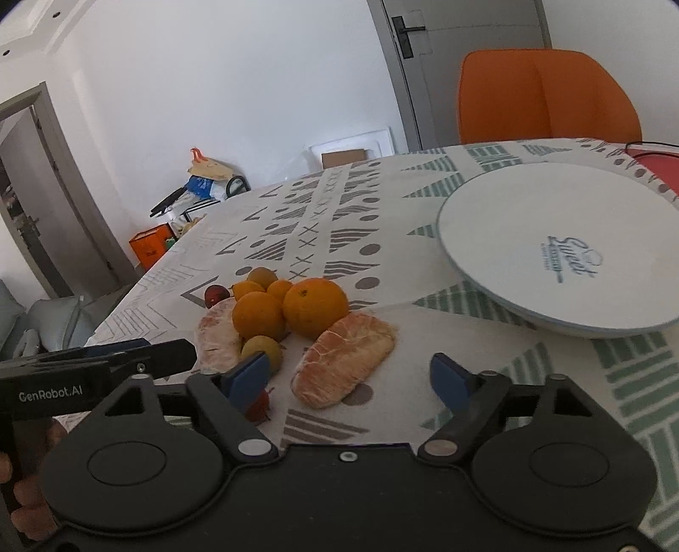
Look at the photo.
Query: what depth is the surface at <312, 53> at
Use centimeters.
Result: Around 132.4 centimeters
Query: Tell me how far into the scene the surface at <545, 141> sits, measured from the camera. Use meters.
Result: Around 0.382 meters
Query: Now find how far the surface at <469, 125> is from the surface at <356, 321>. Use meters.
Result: Around 0.562 meters
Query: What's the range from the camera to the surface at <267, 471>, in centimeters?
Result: Around 5.0 centimeters
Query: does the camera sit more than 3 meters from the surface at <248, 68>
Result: Nope
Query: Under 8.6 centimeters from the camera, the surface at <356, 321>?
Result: Nope
